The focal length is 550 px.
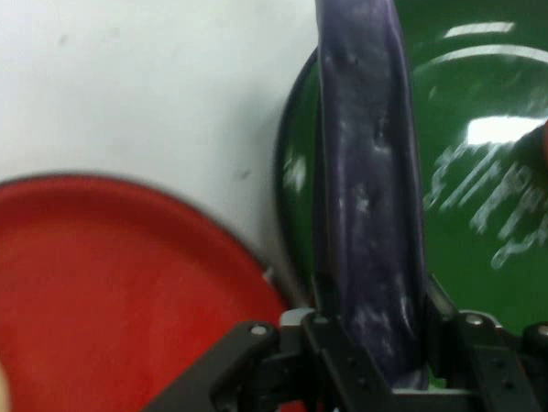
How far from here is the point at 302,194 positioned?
0.26 m

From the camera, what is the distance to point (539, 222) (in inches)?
10.31

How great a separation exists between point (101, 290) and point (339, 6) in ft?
0.59

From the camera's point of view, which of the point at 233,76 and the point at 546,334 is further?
the point at 233,76

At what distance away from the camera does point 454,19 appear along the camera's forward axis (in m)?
0.27

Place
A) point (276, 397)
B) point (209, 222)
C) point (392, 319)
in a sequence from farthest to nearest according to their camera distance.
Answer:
point (209, 222) > point (392, 319) > point (276, 397)

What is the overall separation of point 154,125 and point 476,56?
0.542 ft

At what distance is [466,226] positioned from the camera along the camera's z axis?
264 millimetres

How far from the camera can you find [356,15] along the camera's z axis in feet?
0.56

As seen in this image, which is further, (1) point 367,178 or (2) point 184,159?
(2) point 184,159

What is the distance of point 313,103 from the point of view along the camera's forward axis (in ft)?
0.85

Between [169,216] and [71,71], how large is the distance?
10.3 cm

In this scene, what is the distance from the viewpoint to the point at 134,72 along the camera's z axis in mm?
293

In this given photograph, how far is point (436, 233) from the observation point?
0.26 meters

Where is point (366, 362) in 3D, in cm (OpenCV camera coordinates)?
(1.8, 3.1, 11.0)

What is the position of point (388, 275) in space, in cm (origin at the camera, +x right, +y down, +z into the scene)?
(3.4, 2.1, 16.3)

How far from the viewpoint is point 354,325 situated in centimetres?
16.2

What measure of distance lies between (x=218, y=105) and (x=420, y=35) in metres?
0.11

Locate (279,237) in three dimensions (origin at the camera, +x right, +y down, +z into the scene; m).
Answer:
(0.003, 0.015, 0.271)

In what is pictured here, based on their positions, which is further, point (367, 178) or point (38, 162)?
point (38, 162)

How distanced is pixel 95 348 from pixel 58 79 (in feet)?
0.46

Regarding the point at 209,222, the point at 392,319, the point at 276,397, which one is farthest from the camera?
the point at 209,222

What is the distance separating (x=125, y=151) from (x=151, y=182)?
0.071ft
